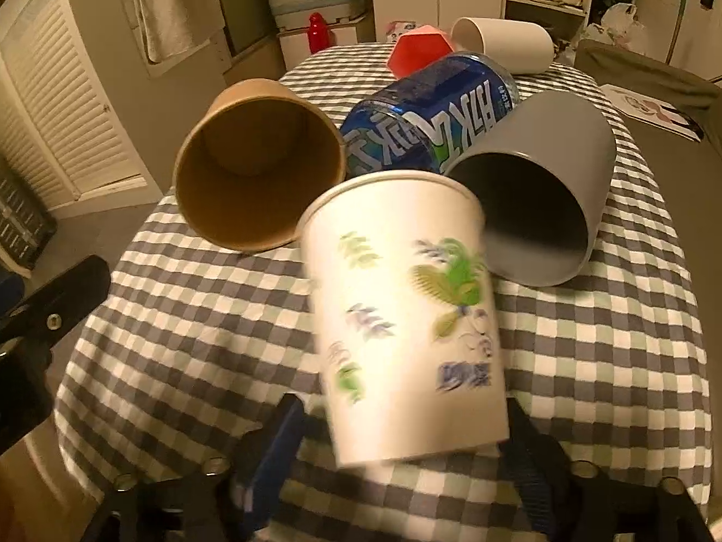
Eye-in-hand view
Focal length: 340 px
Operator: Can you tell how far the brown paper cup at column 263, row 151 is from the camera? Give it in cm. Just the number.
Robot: 20.2
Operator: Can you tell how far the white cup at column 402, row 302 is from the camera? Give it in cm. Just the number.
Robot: 8.5
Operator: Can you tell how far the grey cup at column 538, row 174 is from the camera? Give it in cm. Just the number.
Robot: 17.6
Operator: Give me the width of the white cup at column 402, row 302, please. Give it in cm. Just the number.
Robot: 5.4
